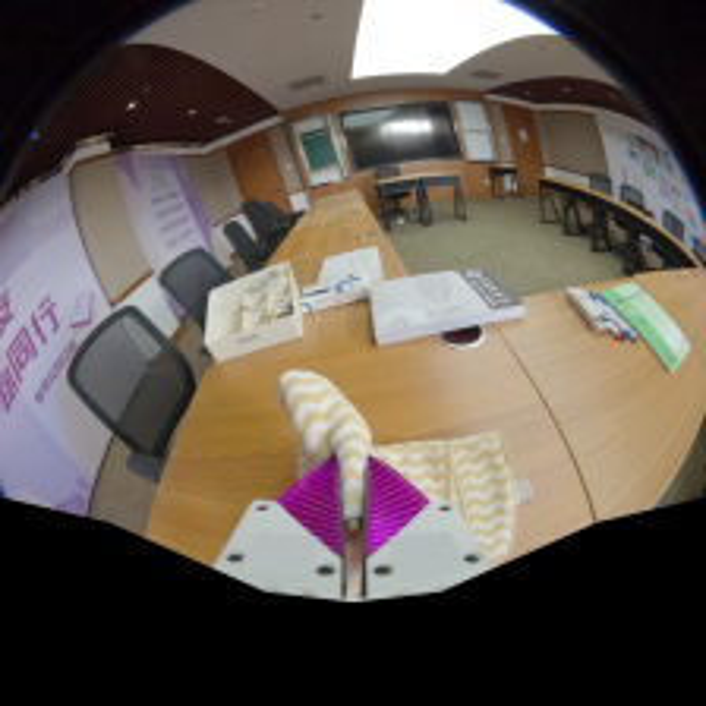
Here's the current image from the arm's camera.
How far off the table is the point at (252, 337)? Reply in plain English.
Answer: Its height is 31 mm.
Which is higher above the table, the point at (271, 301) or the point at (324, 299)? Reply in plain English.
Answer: The point at (271, 301) is higher.
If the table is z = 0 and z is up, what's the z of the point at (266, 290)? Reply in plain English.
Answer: Its height is 86 mm.
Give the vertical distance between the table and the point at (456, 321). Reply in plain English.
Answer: It's 17 mm up.
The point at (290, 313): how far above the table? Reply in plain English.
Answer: Its height is 44 mm.
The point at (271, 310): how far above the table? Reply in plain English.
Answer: Its height is 62 mm.
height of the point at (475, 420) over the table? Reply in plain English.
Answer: It's 0 mm up.
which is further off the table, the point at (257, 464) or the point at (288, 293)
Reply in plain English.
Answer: The point at (288, 293) is higher.
